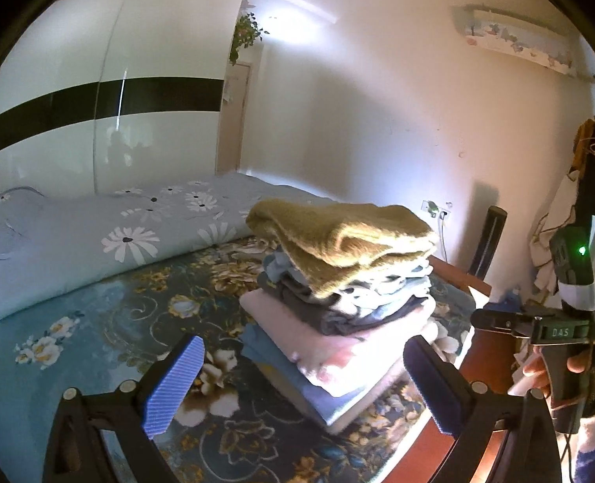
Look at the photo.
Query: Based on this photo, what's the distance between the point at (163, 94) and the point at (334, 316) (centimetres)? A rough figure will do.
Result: ~195 cm
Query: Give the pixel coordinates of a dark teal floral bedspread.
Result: (113, 314)
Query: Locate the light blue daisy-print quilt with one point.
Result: (121, 231)
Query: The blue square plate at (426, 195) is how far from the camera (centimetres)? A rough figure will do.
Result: Not visible
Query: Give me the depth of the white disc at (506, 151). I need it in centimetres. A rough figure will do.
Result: White disc not found
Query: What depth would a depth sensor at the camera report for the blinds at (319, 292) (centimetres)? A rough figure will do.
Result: Not in the image
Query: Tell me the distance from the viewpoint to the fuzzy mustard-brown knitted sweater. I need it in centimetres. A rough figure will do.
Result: ~21 cm
